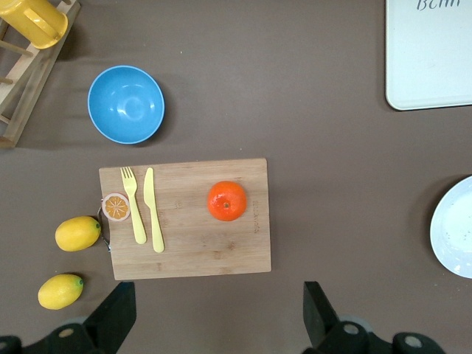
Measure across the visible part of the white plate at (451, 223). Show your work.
Physical size ≈ 17.5 cm
Opposite edges: (450, 189), (450, 271)
Size in the image = 271 - 189 = 82 px
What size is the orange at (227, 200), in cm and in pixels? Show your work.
Physical size ≈ 7.3 cm
Opposite edges: (227, 181), (227, 220)
Size in the image = 220 - 181 = 39 px
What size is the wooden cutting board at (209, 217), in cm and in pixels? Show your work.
Physical size ≈ 32.2 cm
Opposite edges: (109, 223), (268, 214)
Size in the image = sqrt((268 - 109)^2 + (223 - 214)^2) = 159 px
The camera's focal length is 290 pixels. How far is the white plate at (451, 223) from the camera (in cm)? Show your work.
Depth = focal length * physical size / size in the image = 290 * 17.5 / 82 = 61.9 cm
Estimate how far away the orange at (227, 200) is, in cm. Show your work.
Depth = focal length * physical size / size in the image = 290 * 7.3 / 39 = 54.3 cm
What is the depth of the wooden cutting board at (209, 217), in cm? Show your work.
Depth = focal length * physical size / size in the image = 290 * 32.2 / 159 = 58.7 cm
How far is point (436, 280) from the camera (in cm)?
61.4
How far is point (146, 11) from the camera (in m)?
0.52
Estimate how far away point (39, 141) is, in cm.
56.1
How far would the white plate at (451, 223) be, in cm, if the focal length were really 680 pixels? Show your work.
Depth = focal length * physical size / size in the image = 680 * 17.5 / 82 = 145.1 cm
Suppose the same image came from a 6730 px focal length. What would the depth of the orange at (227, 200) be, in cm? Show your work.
Depth = focal length * physical size / size in the image = 6730 * 7.3 / 39 = 1259.7 cm
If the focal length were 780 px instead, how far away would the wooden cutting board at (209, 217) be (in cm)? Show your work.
Depth = focal length * physical size / size in the image = 780 * 32.2 / 159 = 158.0 cm
